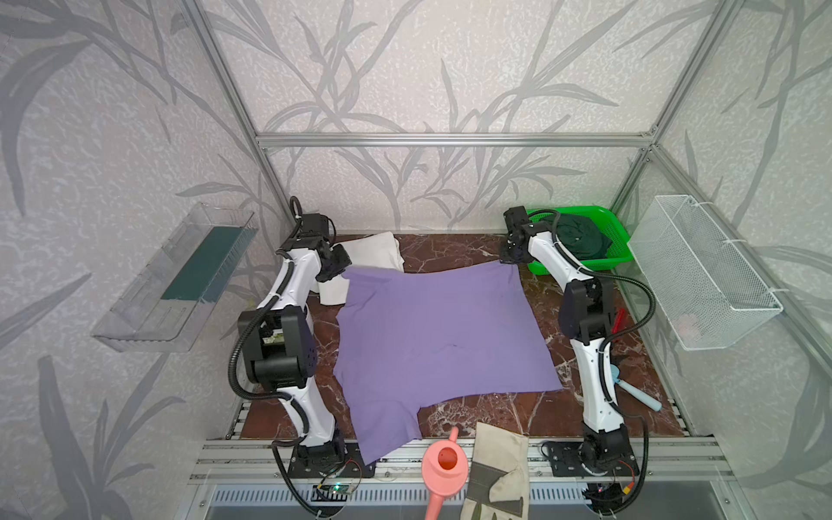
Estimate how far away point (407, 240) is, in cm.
122.9
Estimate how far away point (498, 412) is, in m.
0.825
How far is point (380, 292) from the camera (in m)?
1.036
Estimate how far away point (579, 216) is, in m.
1.206
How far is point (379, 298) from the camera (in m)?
1.042
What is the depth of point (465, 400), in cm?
84.0
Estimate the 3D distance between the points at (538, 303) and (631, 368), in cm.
30.4
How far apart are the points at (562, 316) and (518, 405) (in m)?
0.313
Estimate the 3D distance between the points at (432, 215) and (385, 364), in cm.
58.5
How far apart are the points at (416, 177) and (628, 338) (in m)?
0.845
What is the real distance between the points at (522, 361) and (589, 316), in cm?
32.8
